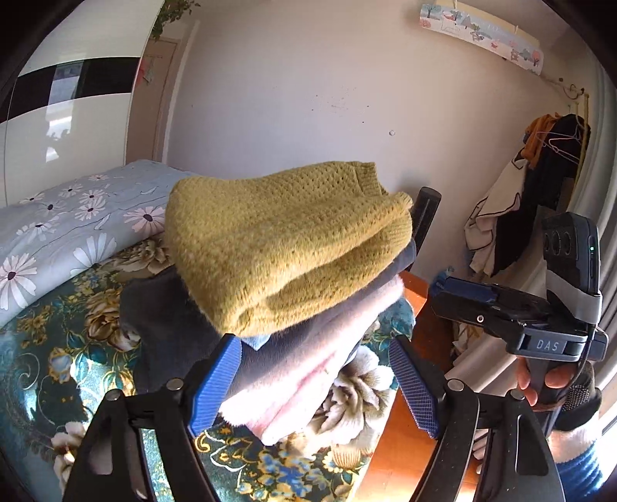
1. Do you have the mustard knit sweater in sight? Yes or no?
Yes
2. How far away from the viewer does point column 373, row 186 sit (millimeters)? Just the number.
266
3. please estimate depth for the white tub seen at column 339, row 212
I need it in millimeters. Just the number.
White tub not visible
